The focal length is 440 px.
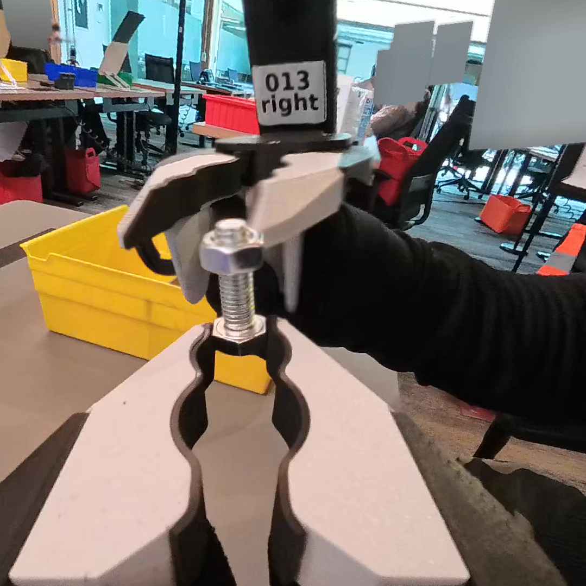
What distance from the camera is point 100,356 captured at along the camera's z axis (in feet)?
1.50

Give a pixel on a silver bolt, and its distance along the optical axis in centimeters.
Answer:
(236, 301), 12.5 centimeters

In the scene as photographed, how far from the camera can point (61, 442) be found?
77mm

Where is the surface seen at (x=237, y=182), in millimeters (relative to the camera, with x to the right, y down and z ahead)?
(-29, -50, 216)

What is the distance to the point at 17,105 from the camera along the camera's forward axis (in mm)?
2450

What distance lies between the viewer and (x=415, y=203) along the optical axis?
2706 millimetres

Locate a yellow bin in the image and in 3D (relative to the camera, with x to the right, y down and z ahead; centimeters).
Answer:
(111, 290), at (-18.6, -0.1, 42.7)

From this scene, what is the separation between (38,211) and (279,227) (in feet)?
2.83

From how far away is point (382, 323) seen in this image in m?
0.31

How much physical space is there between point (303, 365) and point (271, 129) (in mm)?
201

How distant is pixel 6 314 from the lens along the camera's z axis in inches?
19.36

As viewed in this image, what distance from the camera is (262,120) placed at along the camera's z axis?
0.899ft

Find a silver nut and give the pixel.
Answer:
(232, 253)

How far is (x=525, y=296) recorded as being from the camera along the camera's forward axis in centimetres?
35.6

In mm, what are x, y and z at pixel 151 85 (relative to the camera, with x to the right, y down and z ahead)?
(-1455, -1990, 4616)
